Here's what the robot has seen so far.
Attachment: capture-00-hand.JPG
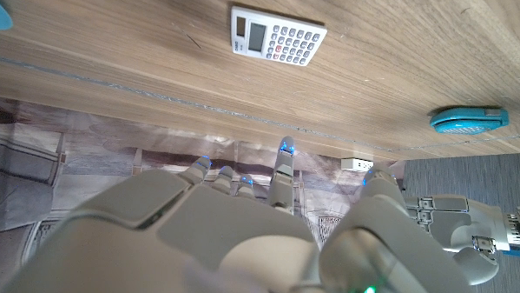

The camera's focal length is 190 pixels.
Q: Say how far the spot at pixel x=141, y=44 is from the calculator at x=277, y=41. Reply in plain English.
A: The 3D distance between the spot at pixel x=141, y=44 and the calculator at x=277, y=41 comes to 158 mm.
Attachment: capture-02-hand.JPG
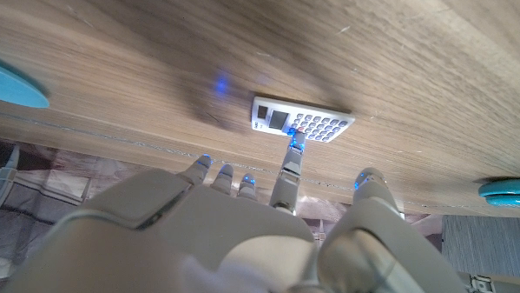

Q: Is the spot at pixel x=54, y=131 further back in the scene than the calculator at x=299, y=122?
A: yes
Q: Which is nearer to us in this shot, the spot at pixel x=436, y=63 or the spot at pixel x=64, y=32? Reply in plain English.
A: Of the spot at pixel x=436, y=63 and the spot at pixel x=64, y=32, the shallower in depth is the spot at pixel x=436, y=63.
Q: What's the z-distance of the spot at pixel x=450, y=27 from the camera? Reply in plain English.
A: Along the camera's viewing axis, the spot at pixel x=450, y=27 is 85 mm out.
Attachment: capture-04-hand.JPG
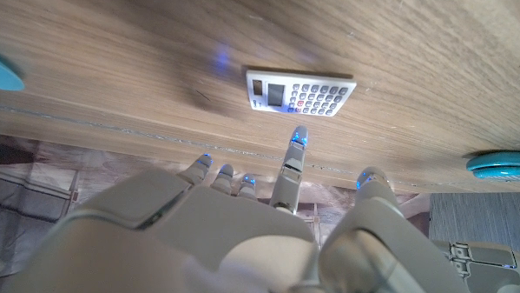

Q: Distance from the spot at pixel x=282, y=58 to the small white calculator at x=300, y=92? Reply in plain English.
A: Straight-line distance, the small white calculator at x=300, y=92 to the spot at pixel x=282, y=58: 34 mm.
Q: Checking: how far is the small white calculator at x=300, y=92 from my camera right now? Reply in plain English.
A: Looking through the camera, the small white calculator at x=300, y=92 is about 162 mm away.
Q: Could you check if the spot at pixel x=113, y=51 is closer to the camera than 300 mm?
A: yes
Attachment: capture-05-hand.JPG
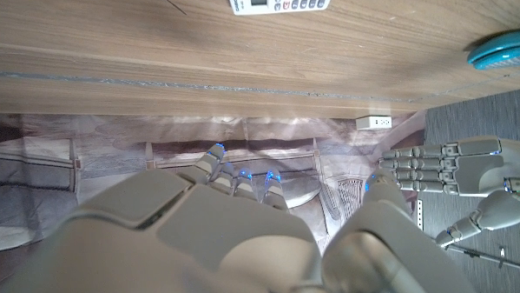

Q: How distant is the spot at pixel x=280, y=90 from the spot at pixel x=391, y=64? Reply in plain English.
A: The direct distance between the spot at pixel x=391, y=64 and the spot at pixel x=280, y=90 works out to 200 mm.
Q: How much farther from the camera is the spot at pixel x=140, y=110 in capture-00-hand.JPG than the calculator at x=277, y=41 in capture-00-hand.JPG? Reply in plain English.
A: The difference in camera distance, the spot at pixel x=140, y=110 in capture-00-hand.JPG minus the calculator at x=277, y=41 in capture-00-hand.JPG, is 280 mm.
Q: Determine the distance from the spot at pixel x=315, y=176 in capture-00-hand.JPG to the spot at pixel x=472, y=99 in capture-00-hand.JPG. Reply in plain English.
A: The spot at pixel x=315, y=176 in capture-00-hand.JPG and the spot at pixel x=472, y=99 in capture-00-hand.JPG are 611 mm apart.
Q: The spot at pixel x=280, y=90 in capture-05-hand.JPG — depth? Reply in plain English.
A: The camera is separated from the spot at pixel x=280, y=90 in capture-05-hand.JPG by 417 mm.
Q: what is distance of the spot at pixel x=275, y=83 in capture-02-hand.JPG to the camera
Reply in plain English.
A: Along the camera's viewing axis, the spot at pixel x=275, y=83 in capture-02-hand.JPG is 140 mm out.
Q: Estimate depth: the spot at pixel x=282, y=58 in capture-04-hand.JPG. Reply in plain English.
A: From the lens, the spot at pixel x=282, y=58 in capture-04-hand.JPG is about 137 mm away.
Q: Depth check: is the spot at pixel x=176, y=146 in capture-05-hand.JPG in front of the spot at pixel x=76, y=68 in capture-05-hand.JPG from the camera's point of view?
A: no
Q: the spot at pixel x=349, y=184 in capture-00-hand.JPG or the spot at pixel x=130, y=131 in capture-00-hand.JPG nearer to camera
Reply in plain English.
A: For the spot at pixel x=349, y=184 in capture-00-hand.JPG versus the spot at pixel x=130, y=131 in capture-00-hand.JPG, closer to the camera is the spot at pixel x=130, y=131 in capture-00-hand.JPG.
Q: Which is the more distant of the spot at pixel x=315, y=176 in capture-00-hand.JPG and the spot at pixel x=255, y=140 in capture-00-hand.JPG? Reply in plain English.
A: As for the spot at pixel x=315, y=176 in capture-00-hand.JPG and the spot at pixel x=255, y=140 in capture-00-hand.JPG, the farther away is the spot at pixel x=315, y=176 in capture-00-hand.JPG.
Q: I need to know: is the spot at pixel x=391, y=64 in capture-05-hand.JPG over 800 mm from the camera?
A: no
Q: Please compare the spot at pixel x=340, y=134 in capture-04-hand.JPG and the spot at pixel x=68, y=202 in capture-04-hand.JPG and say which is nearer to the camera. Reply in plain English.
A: Out of the spot at pixel x=340, y=134 in capture-04-hand.JPG and the spot at pixel x=68, y=202 in capture-04-hand.JPG, closest to the camera is the spot at pixel x=340, y=134 in capture-04-hand.JPG.
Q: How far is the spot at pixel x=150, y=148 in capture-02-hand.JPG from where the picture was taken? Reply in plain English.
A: The spot at pixel x=150, y=148 in capture-02-hand.JPG sits 370 mm from the camera.
